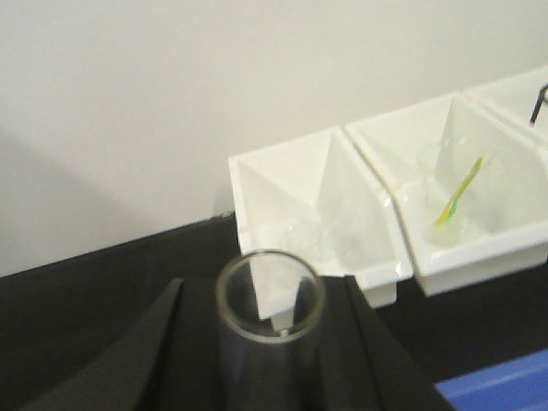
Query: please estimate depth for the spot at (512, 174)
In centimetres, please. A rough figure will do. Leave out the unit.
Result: 48
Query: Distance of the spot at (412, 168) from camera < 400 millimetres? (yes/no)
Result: no
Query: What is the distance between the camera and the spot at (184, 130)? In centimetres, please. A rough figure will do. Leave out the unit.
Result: 63
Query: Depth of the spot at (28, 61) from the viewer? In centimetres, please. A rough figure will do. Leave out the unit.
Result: 55
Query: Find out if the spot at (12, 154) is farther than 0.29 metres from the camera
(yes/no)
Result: yes
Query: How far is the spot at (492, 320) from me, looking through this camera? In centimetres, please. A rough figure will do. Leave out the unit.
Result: 43
